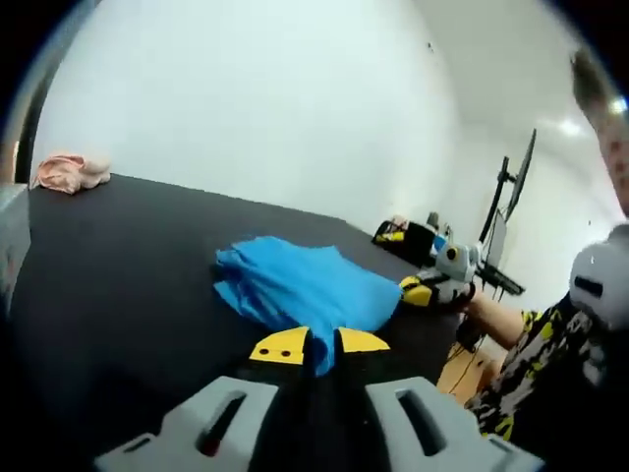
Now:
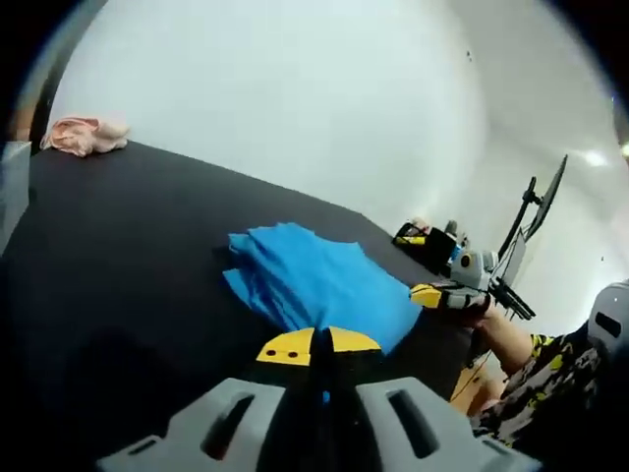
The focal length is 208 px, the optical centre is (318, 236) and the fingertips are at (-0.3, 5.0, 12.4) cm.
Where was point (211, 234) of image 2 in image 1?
[200, 254]
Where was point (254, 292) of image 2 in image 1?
[242, 298]
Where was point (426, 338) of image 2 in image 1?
[409, 326]
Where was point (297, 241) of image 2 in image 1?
[277, 251]
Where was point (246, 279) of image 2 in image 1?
[234, 288]
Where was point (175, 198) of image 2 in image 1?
[162, 224]
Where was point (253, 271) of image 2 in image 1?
[239, 280]
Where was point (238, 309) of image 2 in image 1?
[231, 317]
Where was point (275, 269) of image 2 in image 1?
[261, 278]
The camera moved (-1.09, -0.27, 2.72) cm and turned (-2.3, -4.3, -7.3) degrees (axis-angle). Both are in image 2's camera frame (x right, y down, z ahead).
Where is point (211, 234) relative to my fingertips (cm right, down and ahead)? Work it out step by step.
Same point in image 1: (200, 254)
Lens distortion: too large to triangulate
Depth by eye ≈ 21.3 cm
Right of the camera ≈ -12.1 cm
Down from the camera ≈ -0.2 cm
Offset = (right, down, depth) - fingertips = (-12.1, -0.2, 21.3) - (-0.3, 5.0, 12.4) = (-11.8, -5.2, 8.9) cm
Between the fingers? no
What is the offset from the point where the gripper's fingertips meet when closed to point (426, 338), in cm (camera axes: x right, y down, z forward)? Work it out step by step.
Same point in image 1: (409, 326)
Lens distortion: too large to triangulate
Depth by eye ≈ 23.0 cm
Right of the camera ≈ 14.6 cm
Down from the camera ≈ 13.9 cm
Offset = (right, down, depth) - fingertips = (14.6, 13.9, 23.0) - (-0.3, 5.0, 12.4) = (14.9, 8.9, 10.6) cm
Between the fingers? no
